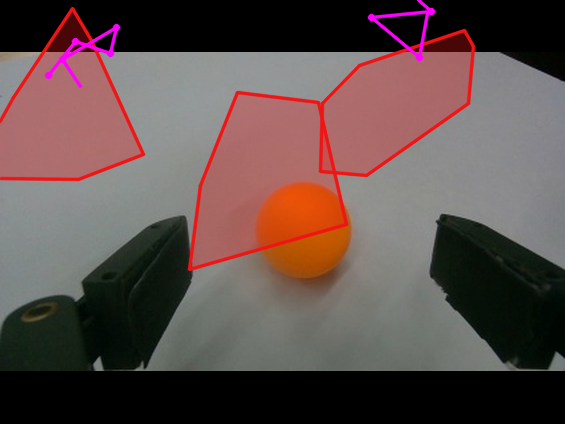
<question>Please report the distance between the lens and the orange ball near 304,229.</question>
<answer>about 4.1 inches</answer>
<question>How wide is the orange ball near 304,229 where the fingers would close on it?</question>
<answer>about 1.4 inches</answer>
